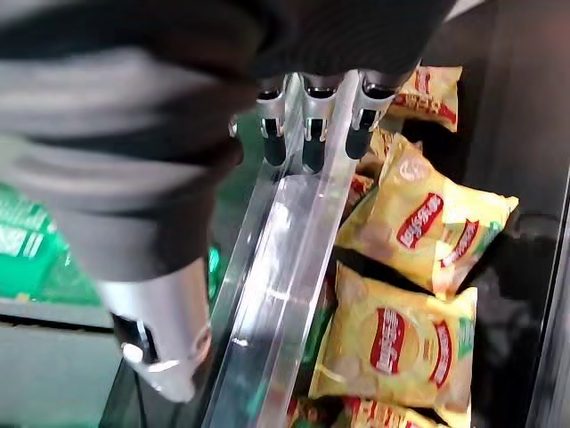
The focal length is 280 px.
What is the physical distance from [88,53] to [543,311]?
0.46m

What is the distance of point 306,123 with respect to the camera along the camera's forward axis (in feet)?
0.55

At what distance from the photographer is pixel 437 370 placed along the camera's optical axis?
1.007ft

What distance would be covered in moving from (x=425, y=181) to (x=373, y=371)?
0.761 feet

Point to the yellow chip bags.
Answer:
[419, 222]

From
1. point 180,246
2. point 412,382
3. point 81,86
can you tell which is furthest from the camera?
point 412,382

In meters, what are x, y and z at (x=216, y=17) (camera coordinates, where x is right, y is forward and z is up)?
(-0.009, 0.046, 0.034)

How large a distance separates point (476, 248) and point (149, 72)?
40.0 cm

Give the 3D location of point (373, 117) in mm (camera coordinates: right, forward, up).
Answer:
(56, 154, 60)

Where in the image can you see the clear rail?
(285,294)

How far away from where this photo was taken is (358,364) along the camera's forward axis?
309 millimetres

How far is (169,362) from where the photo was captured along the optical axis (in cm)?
8.1

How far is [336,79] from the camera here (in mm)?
137

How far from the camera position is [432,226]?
346 mm

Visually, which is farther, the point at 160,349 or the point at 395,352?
the point at 395,352

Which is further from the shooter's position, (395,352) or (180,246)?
(395,352)

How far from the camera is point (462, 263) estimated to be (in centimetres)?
34.0

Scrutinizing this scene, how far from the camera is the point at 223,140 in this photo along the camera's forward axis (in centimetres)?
6.1
